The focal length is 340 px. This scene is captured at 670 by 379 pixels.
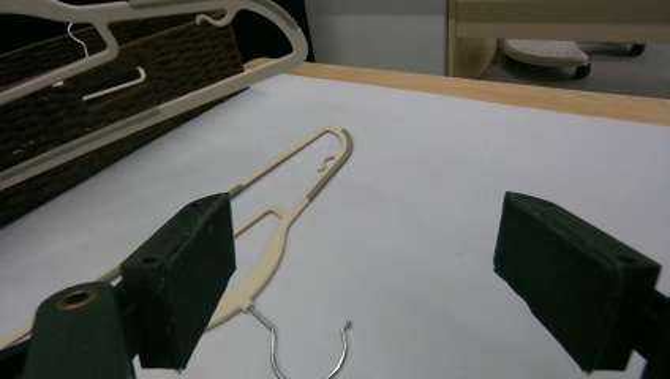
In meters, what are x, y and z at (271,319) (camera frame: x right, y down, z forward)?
(-0.042, 0.086, 0.226)

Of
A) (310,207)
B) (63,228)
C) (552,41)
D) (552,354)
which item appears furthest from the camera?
(552,41)

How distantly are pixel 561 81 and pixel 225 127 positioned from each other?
1.68 metres

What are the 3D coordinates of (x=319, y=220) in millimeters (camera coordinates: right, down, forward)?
(-12, 26, 291)

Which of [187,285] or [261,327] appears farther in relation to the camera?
[261,327]

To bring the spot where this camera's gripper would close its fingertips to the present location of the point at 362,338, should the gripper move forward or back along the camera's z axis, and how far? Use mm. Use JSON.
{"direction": "forward", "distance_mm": 93}

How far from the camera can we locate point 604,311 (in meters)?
0.07

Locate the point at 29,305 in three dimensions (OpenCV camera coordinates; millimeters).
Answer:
(-246, 94, 275)

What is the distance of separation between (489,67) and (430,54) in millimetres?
538

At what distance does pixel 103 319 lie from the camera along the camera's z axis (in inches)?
2.26

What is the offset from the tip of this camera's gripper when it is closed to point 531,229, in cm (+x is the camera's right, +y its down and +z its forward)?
(4.0, 0.4, -2.7)

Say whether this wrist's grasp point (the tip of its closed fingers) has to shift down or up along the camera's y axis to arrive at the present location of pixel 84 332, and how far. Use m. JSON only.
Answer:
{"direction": "down", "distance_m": 0.016}

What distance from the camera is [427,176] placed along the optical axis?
0.31 metres

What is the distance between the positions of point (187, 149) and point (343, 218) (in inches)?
10.06

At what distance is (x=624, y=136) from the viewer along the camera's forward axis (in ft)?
0.99

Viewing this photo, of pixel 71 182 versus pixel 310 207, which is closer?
pixel 310 207

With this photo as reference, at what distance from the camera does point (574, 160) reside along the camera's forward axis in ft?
0.95

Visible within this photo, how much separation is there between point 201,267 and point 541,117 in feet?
1.21

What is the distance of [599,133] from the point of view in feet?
1.02

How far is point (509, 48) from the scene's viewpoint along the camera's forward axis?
1690mm

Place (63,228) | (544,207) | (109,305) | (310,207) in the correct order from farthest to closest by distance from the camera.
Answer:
(63,228)
(310,207)
(544,207)
(109,305)

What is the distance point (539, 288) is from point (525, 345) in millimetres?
130

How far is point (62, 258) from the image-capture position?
313mm

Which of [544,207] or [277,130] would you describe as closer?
[544,207]

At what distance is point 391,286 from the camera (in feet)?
0.75

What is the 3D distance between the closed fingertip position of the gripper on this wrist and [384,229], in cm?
16.2

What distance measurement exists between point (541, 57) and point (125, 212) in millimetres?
1804
